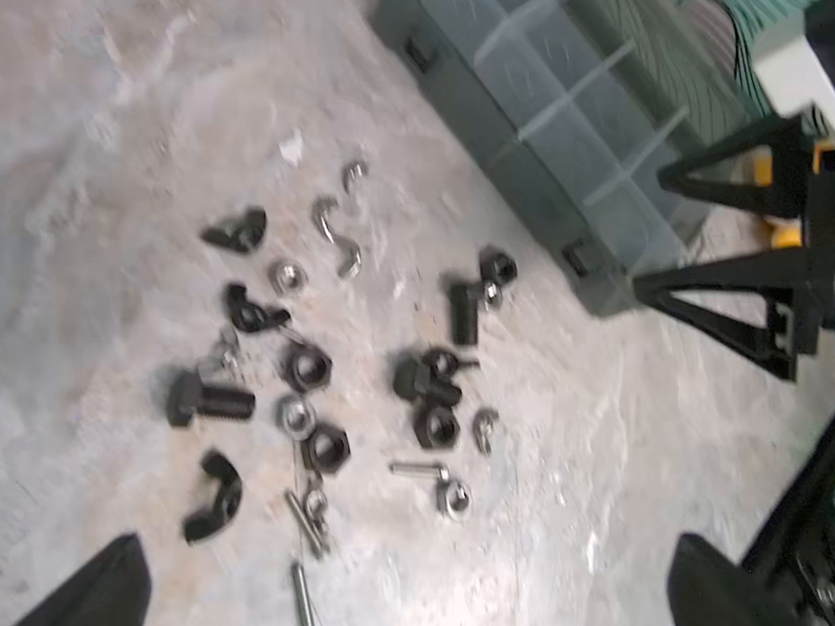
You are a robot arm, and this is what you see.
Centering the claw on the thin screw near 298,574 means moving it 5.7 cm to the left and 17.9 cm down.
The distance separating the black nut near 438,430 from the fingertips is 25.4 cm.
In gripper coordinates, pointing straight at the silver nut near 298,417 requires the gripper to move down.
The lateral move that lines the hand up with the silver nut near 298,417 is 6.3 cm to the left.
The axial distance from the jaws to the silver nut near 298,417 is 17.0 cm.
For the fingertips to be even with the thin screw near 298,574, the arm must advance 11.4 cm.
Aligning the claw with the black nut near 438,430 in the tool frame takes 1.8 cm to the right and 16.5 cm down.
